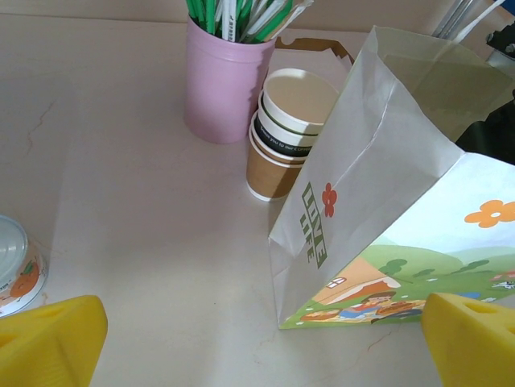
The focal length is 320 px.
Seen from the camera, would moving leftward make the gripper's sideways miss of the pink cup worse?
No.
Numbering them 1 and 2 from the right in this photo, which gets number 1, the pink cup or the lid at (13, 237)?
The pink cup.
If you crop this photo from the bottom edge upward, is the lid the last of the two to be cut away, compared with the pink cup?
No.
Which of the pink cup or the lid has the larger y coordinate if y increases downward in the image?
The lid.
